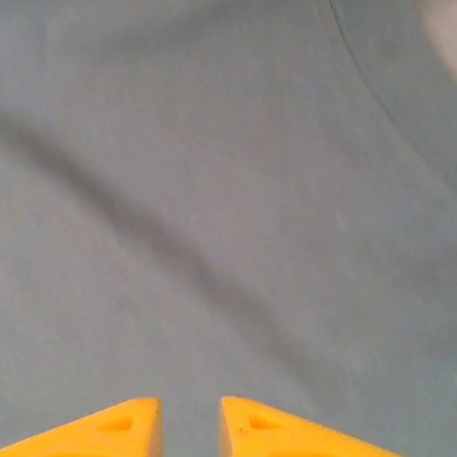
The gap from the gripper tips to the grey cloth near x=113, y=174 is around 16.4 cm.
